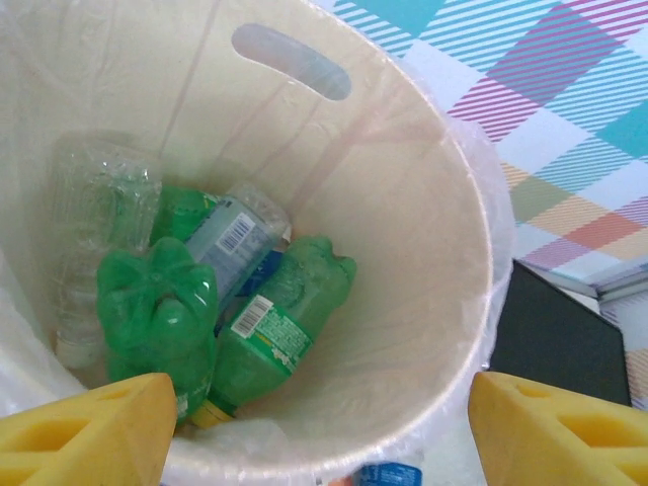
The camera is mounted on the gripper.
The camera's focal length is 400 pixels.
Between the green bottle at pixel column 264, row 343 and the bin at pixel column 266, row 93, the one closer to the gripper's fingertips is the green bottle.
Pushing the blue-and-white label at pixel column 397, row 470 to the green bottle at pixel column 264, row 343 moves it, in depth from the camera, closer
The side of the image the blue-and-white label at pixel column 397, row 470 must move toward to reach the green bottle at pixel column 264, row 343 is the left.
